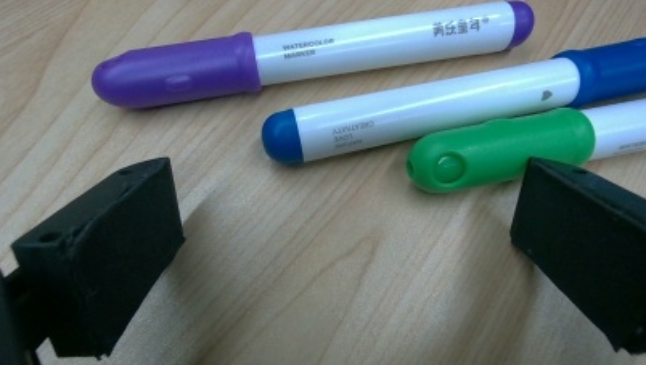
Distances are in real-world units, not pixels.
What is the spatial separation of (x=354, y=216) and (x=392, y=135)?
0.081 feet

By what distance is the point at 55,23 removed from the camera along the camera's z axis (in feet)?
0.407

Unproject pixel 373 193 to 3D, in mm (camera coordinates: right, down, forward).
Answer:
(15, 3, 101)

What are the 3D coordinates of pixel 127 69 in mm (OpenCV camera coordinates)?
(-55, -32, 99)

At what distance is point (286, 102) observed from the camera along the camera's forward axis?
4.41 inches

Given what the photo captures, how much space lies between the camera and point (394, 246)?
95 millimetres

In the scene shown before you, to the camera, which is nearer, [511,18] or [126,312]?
[126,312]

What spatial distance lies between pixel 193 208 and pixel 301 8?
0.266 ft

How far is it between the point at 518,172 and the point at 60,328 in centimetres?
10.2

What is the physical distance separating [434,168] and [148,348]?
8.4 cm

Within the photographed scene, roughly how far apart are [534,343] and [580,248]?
0.034 m

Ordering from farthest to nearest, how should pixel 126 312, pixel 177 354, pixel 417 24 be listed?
1. pixel 417 24
2. pixel 177 354
3. pixel 126 312

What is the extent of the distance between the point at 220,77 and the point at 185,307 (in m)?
0.064

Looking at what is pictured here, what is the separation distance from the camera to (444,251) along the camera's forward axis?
0.094 m

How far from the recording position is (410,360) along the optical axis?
84 millimetres

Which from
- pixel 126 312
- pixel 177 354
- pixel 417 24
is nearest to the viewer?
pixel 126 312

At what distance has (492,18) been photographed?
10.6cm

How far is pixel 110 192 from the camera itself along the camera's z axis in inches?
2.51

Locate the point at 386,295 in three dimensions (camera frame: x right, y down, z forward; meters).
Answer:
(0.016, 0.029, 0.090)

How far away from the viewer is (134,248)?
65 millimetres

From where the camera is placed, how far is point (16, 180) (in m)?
0.101

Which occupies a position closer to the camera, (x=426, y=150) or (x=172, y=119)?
(x=426, y=150)

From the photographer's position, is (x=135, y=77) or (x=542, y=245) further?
(x=135, y=77)
